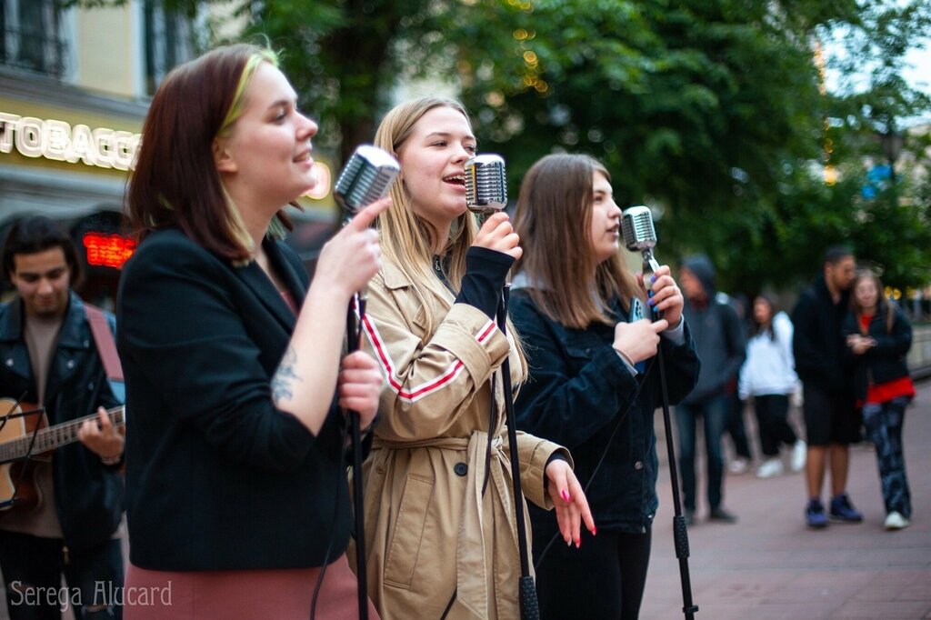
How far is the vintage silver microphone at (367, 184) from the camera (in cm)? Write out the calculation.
Edge pixels: (384, 150), (346, 214)
Actual span across the view ~ 14.9 cm
Span in pixels = sqrt((384 - 346)**2 + (214 - 150)**2) = 74 px
Focal length ~ 1030 px
Depth = focal length * actual span / span in pixels = 1030 * 14.9 / 74 = 207.4 cm
